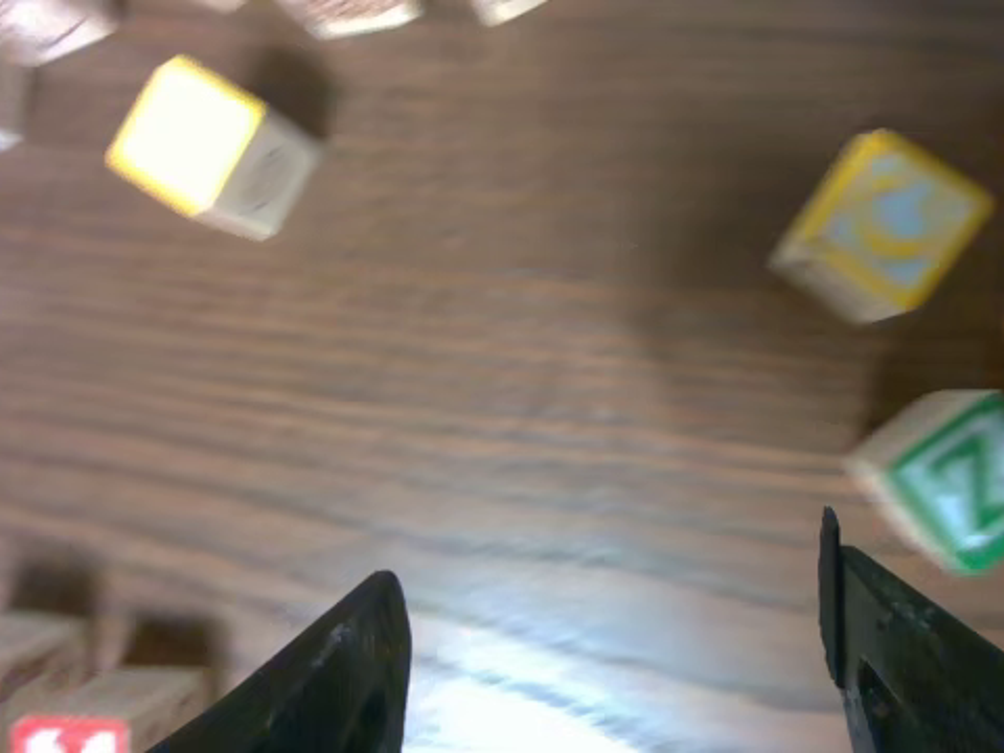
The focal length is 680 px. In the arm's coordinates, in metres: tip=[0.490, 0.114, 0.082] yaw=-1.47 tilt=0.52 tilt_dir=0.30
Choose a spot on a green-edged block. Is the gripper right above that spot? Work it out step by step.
Green-edged block: pixel (973, 490)
Where the gripper would land: (634, 530)
Error right in the image ≈ 0.073 m
Error up in the image ≈ 0.015 m
Image right, in the arm's axes = (cos(yaw), sin(yaw)) = (cos(-1.47), sin(-1.47)) = (0.101, -0.995)
Image up, in the arm's axes = (-sin(yaw), cos(yaw)) = (0.995, 0.101)
Move = error right · image right + error up · image up = 0.073 · (0.101, -0.995) + 0.015 · (0.995, 0.101) = (0.022, -0.071) m
New position = tip + move = (0.490, 0.114) + (0.022, -0.071) = (0.512, 0.043) m
Distance to move = √(0.022² + (-0.071)²) = 0.074 m
Lined up (within 0.02 m)? 0.074 ≥ 0.02, so no
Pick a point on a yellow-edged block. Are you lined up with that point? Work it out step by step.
Yellow-edged block: pixel (208, 149)
Where the gripper would land: (634, 530)
Error right in the image ≈ -0.101 m
Error up in the image ≈ 0.094 m
Image right, in the arm's axes = (cos(yaw), sin(yaw)) = (cos(-1.47), sin(-1.47)) = (0.101, -0.995)
Image up, in the arm's axes = (-sin(yaw), cos(yaw)) = (0.995, 0.101)
Move = error right · image right + error up · image up = -0.101 · (0.101, -0.995) + 0.094 · (0.995, 0.101) = (0.083, 0.110) m
New position = tip + move = (0.490, 0.114) + (0.083, 0.110) = (0.573, 0.224) m
Distance to move = √(0.083² + 0.110²) = 0.138 m
Lined up (within 0.02 m)? 0.138 ≥ 0.02, so no
